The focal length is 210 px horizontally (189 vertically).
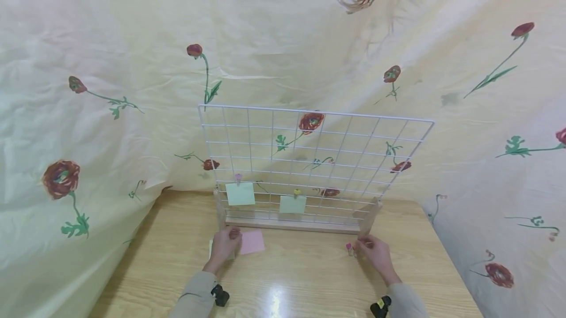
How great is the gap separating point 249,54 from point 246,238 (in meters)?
0.583

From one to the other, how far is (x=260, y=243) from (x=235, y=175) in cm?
27.8

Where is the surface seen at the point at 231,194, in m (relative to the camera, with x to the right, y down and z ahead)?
(-0.126, 0.111, 0.591)

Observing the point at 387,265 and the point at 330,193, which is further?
the point at 330,193

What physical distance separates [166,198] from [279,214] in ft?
1.422

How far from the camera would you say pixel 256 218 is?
0.709m

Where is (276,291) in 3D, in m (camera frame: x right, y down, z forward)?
(0.002, 0.397, 0.565)

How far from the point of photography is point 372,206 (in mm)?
602

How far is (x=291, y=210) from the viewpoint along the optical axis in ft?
2.088

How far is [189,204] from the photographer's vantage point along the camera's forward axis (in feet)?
2.537

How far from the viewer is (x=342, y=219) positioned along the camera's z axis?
0.699 meters

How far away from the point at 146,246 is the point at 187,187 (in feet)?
0.806

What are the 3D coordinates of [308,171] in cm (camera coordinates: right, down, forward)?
(10.3, 4.2, 66.4)

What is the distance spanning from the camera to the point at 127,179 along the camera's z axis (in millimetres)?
550

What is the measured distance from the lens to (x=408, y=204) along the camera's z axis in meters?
0.783

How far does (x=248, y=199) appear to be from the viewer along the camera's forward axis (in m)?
0.596

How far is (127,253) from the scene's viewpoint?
0.639m

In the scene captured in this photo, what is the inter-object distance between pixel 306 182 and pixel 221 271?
40.7 centimetres

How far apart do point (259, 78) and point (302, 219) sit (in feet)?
1.681
